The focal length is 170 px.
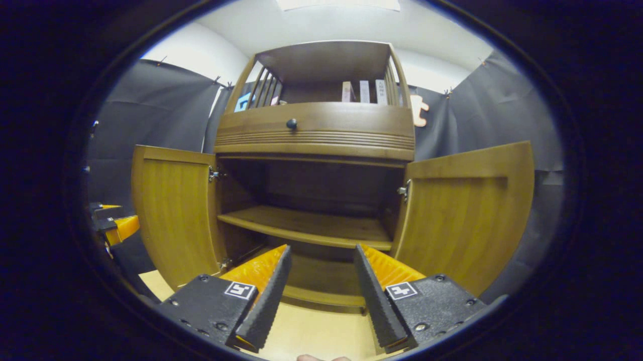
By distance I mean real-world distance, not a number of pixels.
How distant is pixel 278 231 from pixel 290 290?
0.281 meters

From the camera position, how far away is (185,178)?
279 millimetres

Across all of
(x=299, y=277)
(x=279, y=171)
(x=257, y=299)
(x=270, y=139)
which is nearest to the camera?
(x=257, y=299)

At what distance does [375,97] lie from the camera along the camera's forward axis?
56.4cm

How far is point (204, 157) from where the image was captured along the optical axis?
33.4cm

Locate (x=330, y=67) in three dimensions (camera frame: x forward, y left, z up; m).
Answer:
(0.544, -0.037, 0.594)

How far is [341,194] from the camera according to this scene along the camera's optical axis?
2.076 feet

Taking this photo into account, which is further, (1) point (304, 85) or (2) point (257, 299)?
(1) point (304, 85)

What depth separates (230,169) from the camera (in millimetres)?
451

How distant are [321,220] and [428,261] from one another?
0.378 metres

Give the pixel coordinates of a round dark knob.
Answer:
(291,123)

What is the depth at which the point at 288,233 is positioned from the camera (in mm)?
379

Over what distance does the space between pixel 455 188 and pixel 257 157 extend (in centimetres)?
38.4

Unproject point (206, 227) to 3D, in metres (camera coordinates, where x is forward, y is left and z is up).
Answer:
(0.359, 0.331, -0.140)

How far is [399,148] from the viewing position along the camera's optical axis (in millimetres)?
288

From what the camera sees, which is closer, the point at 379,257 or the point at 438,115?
the point at 379,257

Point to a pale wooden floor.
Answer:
(311,336)

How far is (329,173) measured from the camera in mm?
644

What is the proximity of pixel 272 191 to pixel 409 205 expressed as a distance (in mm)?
560
